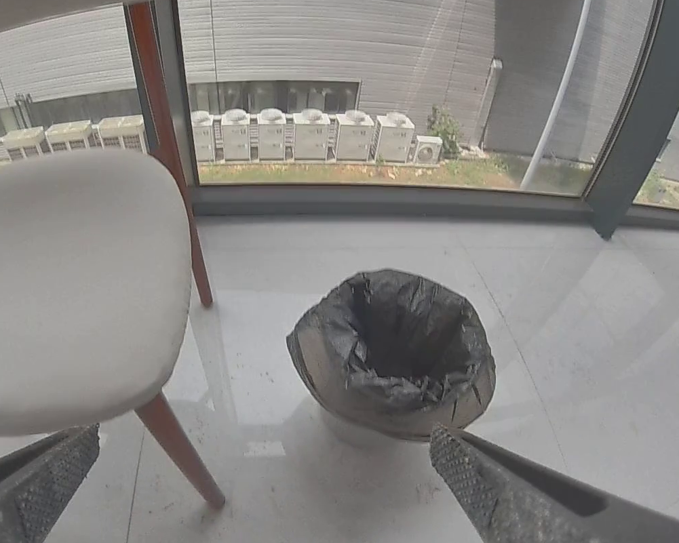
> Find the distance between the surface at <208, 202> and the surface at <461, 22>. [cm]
83.6 cm
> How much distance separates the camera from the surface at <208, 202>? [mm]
925 mm
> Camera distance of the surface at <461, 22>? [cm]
79.0 cm
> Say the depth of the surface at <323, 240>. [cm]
96.0 cm
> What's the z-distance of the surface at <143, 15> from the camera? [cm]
31.1 cm
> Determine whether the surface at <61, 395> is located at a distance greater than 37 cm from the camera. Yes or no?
no
